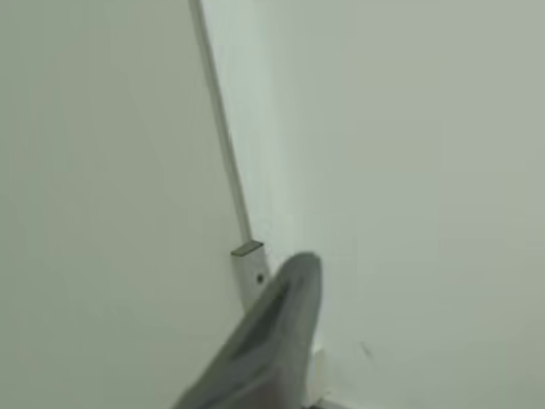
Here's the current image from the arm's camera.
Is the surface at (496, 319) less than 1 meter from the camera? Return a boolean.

True

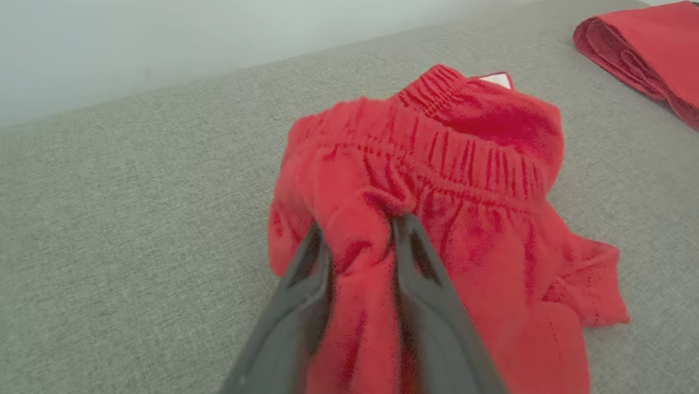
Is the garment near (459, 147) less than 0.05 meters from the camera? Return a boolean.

False

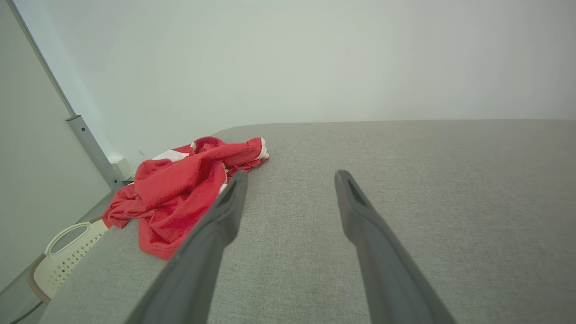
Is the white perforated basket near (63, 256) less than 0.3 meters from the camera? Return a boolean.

False

